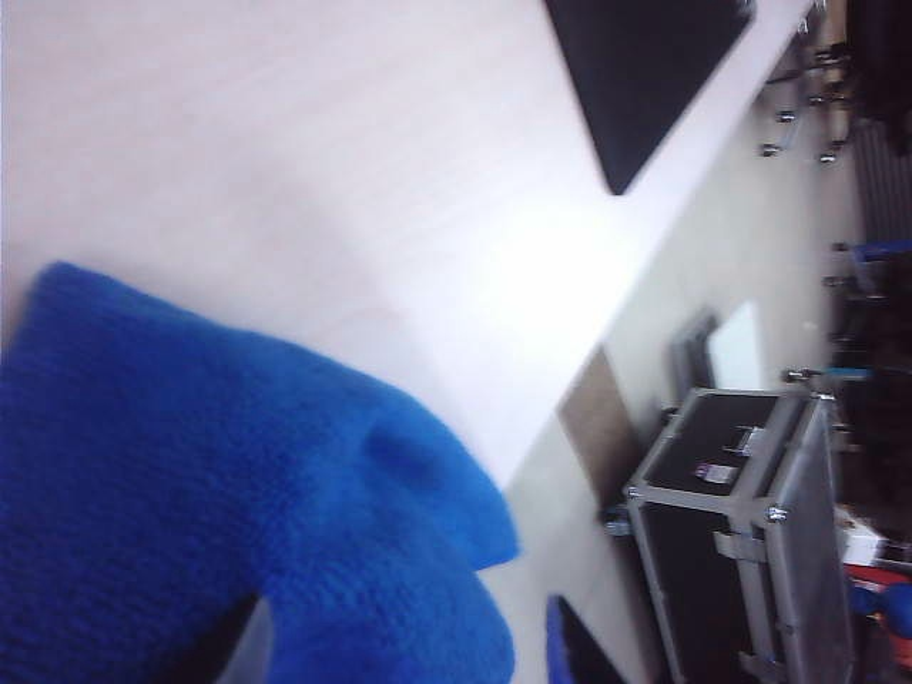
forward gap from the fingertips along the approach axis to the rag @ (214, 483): 2.9 cm
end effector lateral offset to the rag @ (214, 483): left by 3.9 cm
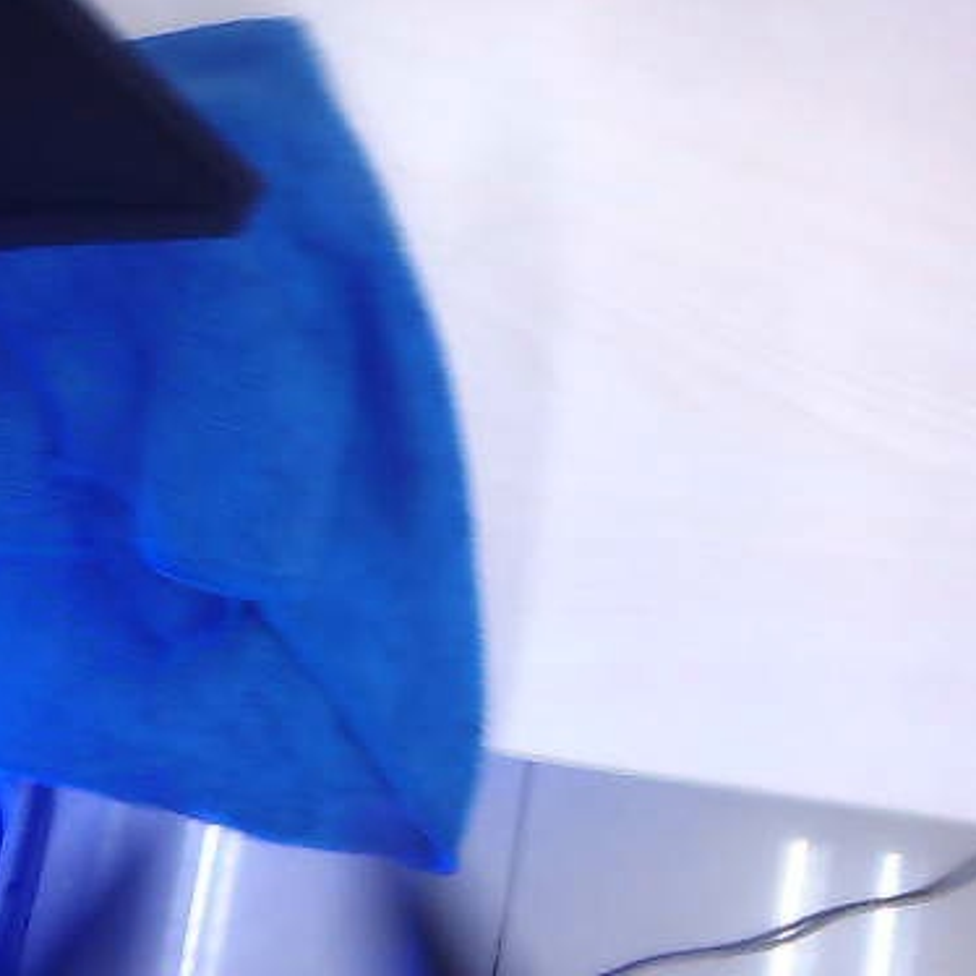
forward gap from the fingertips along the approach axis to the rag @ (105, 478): 15.3 cm
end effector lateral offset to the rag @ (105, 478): left by 5.7 cm
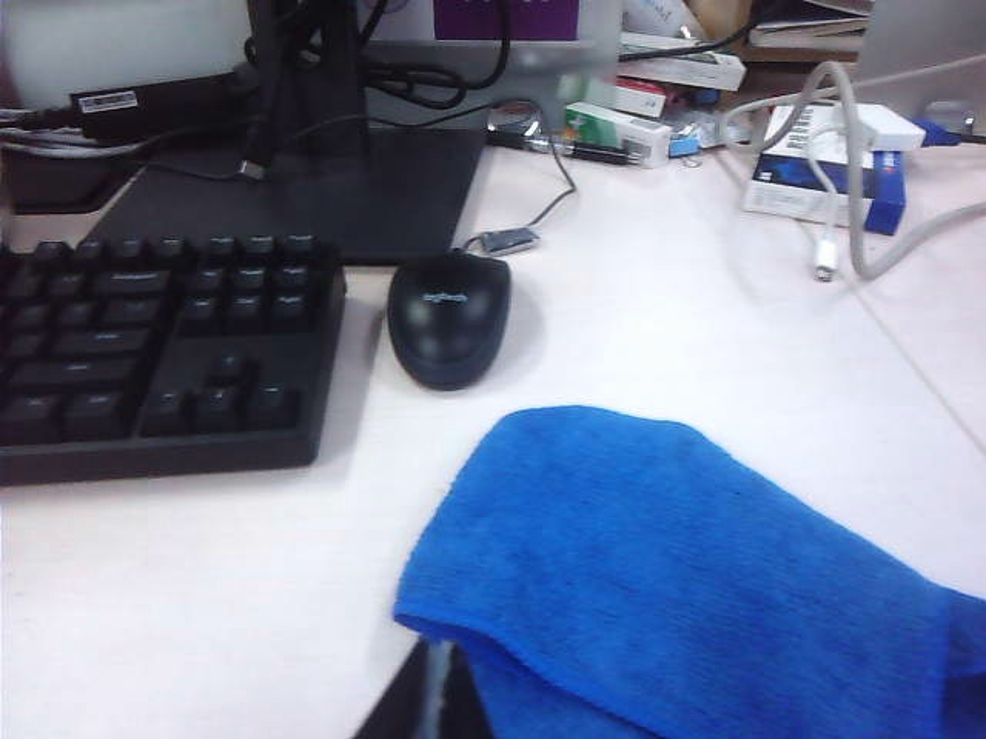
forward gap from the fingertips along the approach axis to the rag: 9.8 cm
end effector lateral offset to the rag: right by 6.7 cm
